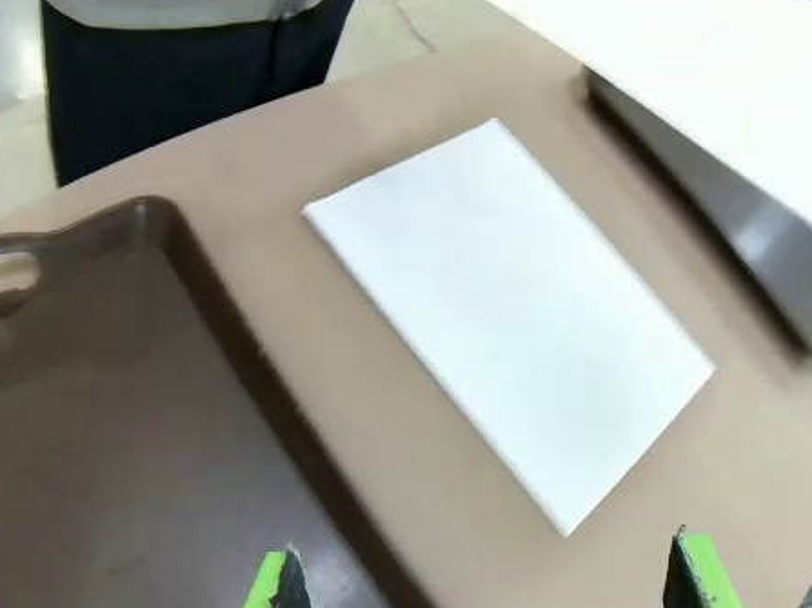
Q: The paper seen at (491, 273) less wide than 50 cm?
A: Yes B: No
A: A
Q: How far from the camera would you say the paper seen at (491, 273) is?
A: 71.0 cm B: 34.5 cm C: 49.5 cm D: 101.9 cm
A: C
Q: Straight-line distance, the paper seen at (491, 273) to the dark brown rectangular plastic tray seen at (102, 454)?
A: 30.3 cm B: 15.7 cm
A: A
